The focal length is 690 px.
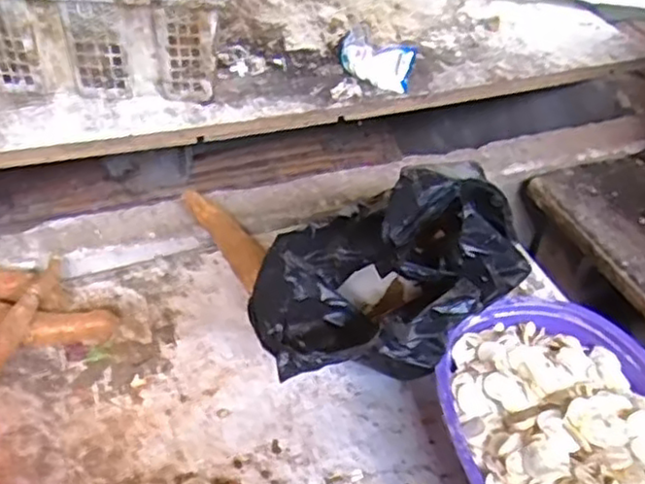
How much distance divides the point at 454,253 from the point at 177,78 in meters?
0.57

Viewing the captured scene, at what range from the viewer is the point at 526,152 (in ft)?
3.32

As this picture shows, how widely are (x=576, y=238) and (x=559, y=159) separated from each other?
0.602ft

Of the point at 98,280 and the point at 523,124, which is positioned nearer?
the point at 98,280

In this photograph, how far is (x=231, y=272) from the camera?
789 mm

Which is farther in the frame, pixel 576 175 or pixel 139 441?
pixel 576 175

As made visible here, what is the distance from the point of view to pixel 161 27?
0.91 meters

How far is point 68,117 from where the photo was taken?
936mm

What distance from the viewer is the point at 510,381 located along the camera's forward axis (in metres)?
0.62

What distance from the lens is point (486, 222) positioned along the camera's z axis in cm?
67.0

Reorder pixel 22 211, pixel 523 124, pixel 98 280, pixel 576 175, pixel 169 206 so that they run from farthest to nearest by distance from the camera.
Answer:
pixel 22 211 > pixel 523 124 > pixel 576 175 > pixel 169 206 > pixel 98 280

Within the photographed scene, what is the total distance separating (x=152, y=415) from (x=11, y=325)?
0.16 meters

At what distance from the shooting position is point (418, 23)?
1.24 metres

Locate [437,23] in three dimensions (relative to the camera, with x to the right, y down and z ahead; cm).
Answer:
(20.9, -39.6, 124.6)

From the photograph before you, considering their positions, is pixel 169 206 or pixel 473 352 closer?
pixel 473 352

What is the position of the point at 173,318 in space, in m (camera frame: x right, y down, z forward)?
(-0.162, 0.083, 0.745)

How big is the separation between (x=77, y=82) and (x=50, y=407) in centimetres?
50.6

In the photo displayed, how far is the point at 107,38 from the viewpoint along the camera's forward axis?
2.988 feet

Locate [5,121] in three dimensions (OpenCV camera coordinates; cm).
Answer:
(-42.3, -16.1, 91.3)

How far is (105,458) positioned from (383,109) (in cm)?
65.2

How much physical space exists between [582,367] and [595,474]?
0.422 feet

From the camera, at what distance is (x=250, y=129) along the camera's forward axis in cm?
98.7

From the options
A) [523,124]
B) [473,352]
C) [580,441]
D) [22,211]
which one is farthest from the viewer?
[22,211]
